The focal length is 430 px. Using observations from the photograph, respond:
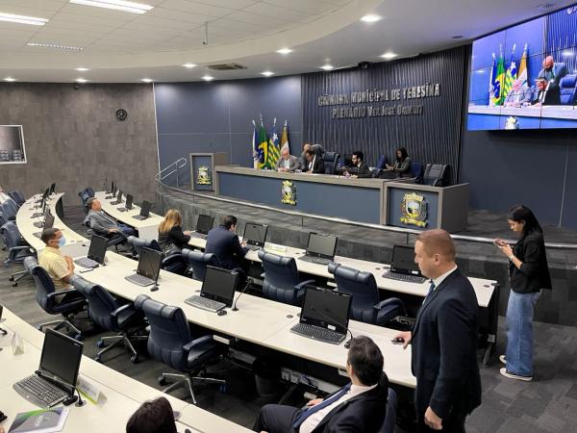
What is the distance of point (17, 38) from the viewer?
29.2 feet

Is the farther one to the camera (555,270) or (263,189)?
(263,189)

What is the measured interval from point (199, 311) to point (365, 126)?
28.4 ft

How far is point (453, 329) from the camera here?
208cm

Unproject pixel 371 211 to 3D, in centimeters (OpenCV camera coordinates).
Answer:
(153, -10, 783)

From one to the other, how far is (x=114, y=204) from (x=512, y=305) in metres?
9.10

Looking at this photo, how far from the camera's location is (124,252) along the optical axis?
8.64 meters

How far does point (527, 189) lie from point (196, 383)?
7163 mm

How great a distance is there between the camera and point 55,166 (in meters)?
14.1

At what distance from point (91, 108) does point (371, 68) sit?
9.32m

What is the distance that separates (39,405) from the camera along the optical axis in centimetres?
258

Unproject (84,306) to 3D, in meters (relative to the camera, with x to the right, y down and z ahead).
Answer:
(-2.47, 1.08, 5.14)

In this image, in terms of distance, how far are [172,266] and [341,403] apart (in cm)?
421

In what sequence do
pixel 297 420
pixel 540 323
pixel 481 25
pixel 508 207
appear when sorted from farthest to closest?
pixel 508 207 > pixel 481 25 > pixel 540 323 > pixel 297 420

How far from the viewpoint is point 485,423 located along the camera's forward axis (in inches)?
128

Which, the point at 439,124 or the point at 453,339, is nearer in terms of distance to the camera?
the point at 453,339

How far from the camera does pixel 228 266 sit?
5625 millimetres

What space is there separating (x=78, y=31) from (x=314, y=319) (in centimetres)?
785

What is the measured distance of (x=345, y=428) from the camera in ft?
6.88

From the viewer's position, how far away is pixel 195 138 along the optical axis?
14703mm

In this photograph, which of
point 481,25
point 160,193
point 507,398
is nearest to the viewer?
point 507,398

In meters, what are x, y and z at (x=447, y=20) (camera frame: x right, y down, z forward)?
(2.59, -3.19, 6.93)
